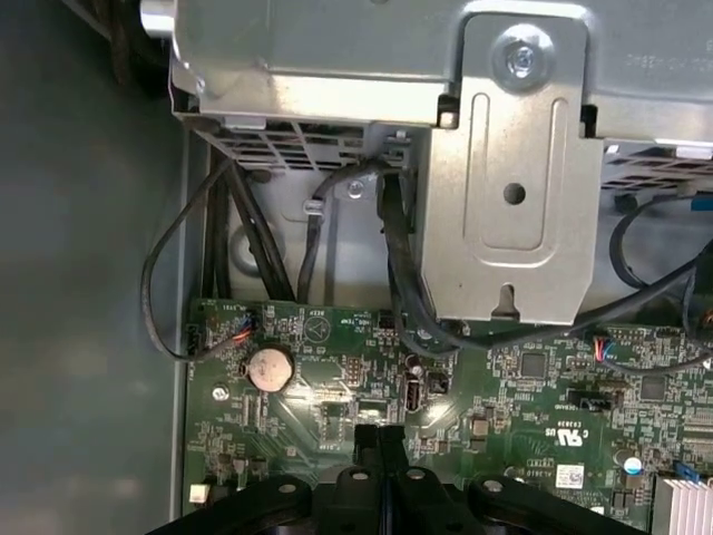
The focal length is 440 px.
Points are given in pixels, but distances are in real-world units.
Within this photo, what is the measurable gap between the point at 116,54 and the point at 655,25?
15.0 cm

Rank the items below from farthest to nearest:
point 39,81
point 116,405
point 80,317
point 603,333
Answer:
point 603,333
point 116,405
point 80,317
point 39,81

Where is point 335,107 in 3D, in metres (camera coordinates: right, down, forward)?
(-0.005, -0.046, 0.123)

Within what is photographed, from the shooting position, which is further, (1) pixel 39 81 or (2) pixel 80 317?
(2) pixel 80 317

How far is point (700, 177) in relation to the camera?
0.168 metres

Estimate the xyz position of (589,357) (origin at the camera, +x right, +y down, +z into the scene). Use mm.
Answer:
(111, 40, 207)

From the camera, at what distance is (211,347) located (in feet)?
0.683

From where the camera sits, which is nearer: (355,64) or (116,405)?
(355,64)

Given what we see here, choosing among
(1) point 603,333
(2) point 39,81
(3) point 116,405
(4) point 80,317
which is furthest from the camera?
(1) point 603,333

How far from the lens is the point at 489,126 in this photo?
121 mm

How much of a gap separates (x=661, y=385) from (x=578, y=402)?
0.040 meters

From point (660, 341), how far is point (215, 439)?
0.707 ft

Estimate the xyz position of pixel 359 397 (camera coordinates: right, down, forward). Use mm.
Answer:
(3, 59, 208)

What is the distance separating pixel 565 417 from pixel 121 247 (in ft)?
0.667

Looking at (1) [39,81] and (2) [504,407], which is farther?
(2) [504,407]

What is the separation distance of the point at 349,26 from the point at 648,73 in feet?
0.275

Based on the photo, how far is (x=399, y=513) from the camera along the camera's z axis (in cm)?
10.7

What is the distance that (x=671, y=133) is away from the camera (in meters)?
0.124

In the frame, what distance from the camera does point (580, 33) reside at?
12.0 cm

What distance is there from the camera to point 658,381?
0.207 m

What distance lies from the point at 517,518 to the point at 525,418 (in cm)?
11.5

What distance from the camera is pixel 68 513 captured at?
12.7 cm

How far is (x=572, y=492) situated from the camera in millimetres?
210
